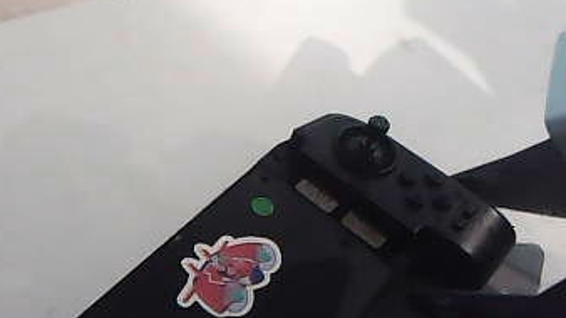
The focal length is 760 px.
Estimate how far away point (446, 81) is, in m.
0.46
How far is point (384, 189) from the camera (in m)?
0.34
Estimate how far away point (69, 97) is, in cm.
39.6
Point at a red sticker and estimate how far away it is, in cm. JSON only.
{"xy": [228, 268], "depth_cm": 31.1}
